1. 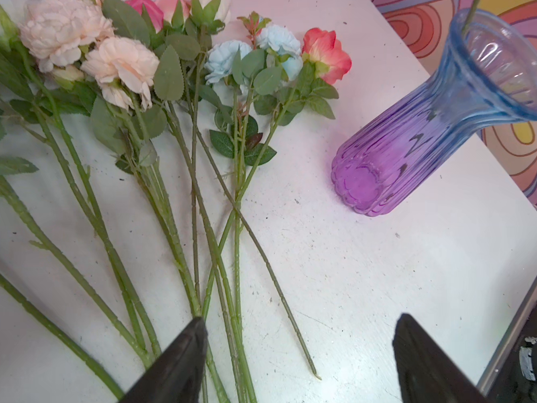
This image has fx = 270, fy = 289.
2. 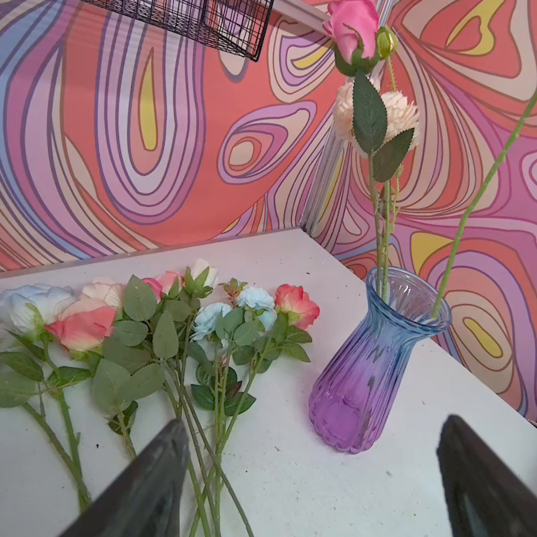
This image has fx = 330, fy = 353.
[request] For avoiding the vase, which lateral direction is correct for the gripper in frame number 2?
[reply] Left.
